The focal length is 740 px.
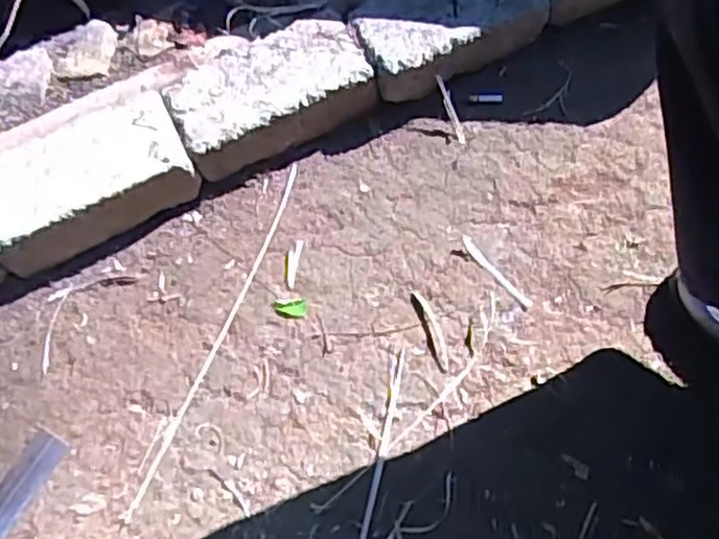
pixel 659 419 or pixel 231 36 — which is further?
pixel 231 36

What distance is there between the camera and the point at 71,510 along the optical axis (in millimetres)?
712

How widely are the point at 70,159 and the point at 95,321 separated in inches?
6.49

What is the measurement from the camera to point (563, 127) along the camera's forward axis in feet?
2.563

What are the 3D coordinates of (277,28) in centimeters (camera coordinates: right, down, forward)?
(-8.9, -26.4, 81.2)

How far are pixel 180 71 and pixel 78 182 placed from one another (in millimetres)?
170

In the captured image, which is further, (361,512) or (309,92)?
(309,92)

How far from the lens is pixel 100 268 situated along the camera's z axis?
0.803m

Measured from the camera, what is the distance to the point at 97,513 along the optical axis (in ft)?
2.319

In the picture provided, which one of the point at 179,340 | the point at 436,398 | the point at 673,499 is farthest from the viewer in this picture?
the point at 179,340

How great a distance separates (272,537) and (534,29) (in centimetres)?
58.8

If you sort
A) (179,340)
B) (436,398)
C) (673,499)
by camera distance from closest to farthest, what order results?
(673,499), (436,398), (179,340)

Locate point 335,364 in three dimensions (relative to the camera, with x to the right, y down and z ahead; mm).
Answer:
(-21, 91, 720)

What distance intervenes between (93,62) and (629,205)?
60.4 centimetres

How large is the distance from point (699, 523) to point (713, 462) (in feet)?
0.172

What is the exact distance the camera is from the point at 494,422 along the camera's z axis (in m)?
0.667

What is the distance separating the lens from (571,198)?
750mm

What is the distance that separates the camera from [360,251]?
0.768 meters

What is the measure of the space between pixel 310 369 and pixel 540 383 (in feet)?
0.721

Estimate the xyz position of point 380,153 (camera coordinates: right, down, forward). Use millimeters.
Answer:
(25, -129, 811)

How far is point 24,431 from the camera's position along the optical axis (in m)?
0.751

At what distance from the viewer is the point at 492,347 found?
0.699m
